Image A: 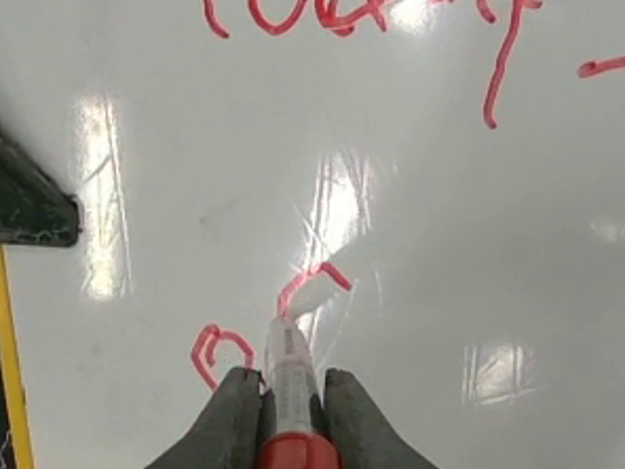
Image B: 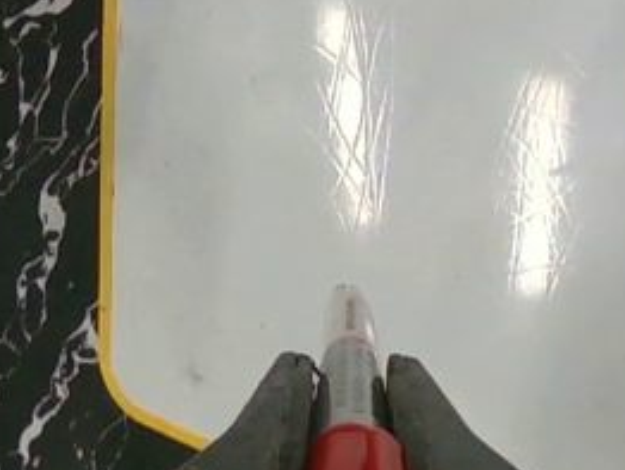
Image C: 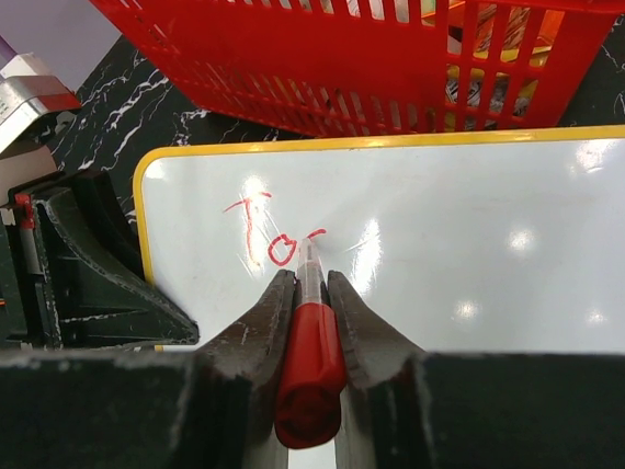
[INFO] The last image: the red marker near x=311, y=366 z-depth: 3.1 inches
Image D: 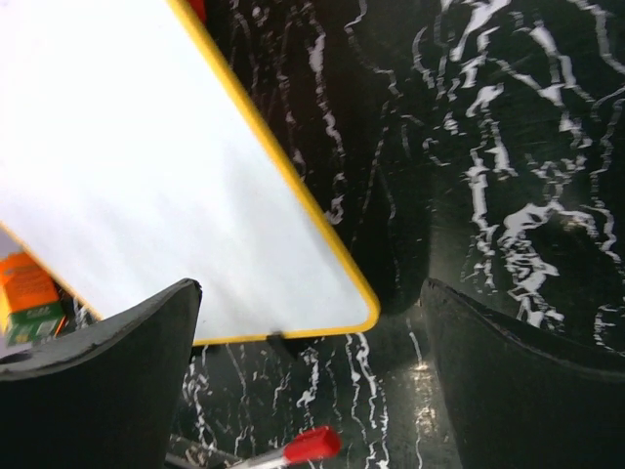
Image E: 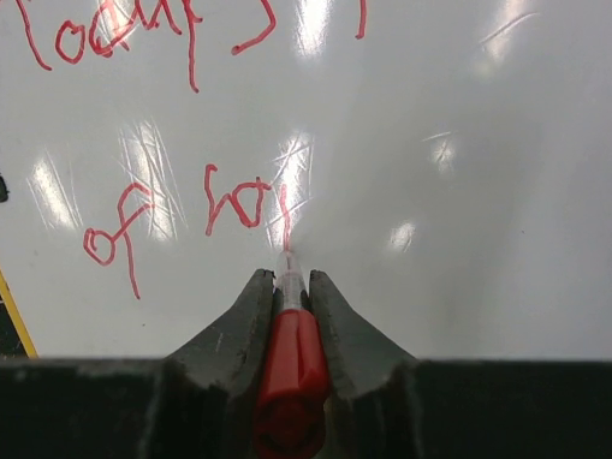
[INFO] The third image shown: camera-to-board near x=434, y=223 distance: 8.7 inches
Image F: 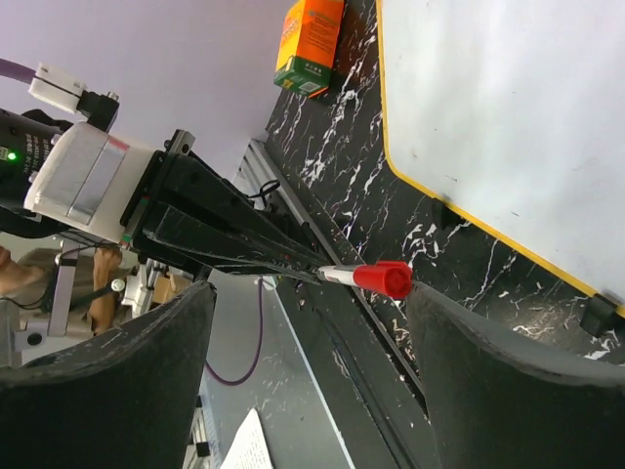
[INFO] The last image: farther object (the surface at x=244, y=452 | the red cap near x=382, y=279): the surface at x=244, y=452
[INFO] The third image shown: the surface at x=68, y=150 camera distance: 22.7 inches
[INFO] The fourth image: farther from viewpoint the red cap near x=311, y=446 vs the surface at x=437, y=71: the surface at x=437, y=71
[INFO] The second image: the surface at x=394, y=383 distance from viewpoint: 5.2 inches
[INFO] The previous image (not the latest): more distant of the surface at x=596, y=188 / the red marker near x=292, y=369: the surface at x=596, y=188
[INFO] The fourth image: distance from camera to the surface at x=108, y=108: 8.8 inches
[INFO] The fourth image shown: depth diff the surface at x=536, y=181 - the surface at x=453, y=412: 4.1 inches
